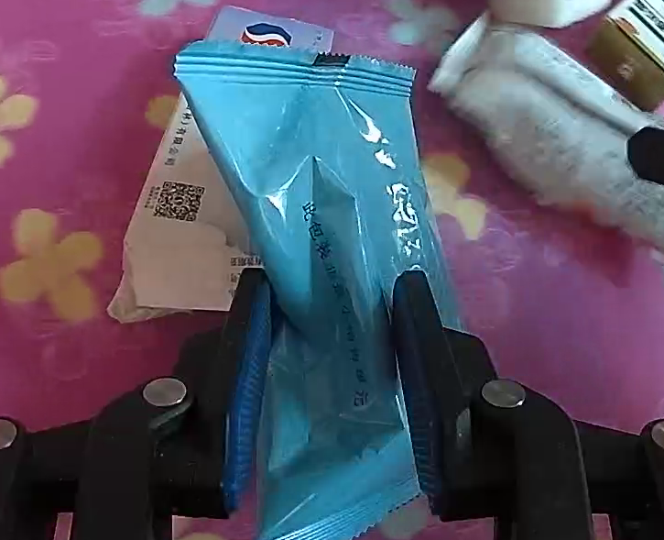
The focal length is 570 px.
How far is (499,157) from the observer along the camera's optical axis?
0.693ft

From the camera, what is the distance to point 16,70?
186mm

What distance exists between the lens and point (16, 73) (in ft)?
0.608

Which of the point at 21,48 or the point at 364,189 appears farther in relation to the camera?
the point at 21,48

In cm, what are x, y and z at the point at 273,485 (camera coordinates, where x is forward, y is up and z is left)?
(11.8, -4.8, 1.3)

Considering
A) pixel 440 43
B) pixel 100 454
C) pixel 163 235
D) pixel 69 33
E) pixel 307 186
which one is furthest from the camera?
pixel 440 43

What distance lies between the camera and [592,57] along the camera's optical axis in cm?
24.7

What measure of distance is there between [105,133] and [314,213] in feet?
0.340

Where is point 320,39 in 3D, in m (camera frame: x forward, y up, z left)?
(0.209, 0.090, 0.005)

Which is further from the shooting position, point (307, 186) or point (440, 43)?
point (440, 43)

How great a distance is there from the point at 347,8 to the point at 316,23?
1.8 centimetres

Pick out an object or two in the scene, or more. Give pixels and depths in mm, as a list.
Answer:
- torn white packet (174, 233): 150 mm
- blue wrapper (329, 251): 127 mm

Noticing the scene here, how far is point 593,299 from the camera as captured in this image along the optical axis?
20.4 cm

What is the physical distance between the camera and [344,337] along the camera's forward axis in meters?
0.126

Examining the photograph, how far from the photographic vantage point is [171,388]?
83 mm

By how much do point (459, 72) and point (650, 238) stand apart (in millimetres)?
104

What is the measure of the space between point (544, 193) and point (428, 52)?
0.263ft

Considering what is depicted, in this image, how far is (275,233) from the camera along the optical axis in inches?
4.72
